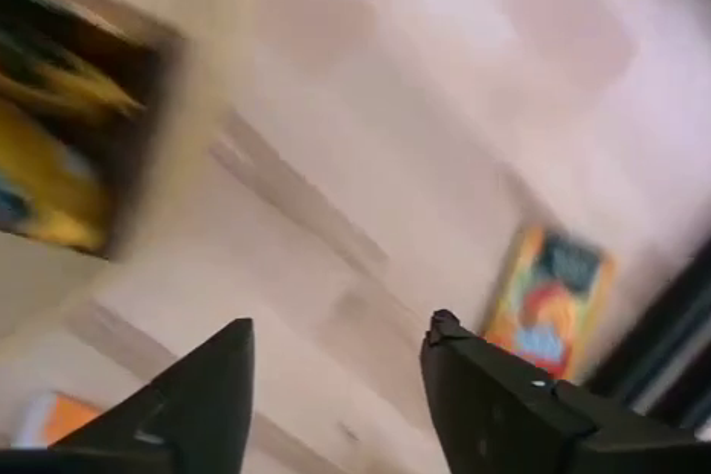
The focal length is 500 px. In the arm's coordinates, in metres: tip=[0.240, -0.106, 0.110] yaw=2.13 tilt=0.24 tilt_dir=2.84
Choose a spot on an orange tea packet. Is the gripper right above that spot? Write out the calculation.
Orange tea packet: at (554, 299)
Spot straight below the gripper: (273, 246)
Offset right in the picture ≈ 0.163 m
Offset up in the picture ≈ -0.036 m
Picture right, in the arm's axes = (cos(yaw), sin(yaw)) = (cos(2.13), sin(2.13)) = (-0.531, 0.848)
Picture up, in the arm's axes = (-sin(yaw), cos(yaw)) = (-0.848, -0.531)
Move = offset right × picture right + offset up × picture up = 0.163 × (-0.531, 0.848) + (-0.036) × (-0.848, -0.531) = (-0.056, 0.157) m
New position = tip + move = (0.240, -0.106) + (-0.056, 0.157) = (0.184, 0.051) m
Length of the move = √((-0.056)² + 0.157²) = 0.167 m
Lined up (within 0.02 m)? 0.167 ≥ 0.02, so no
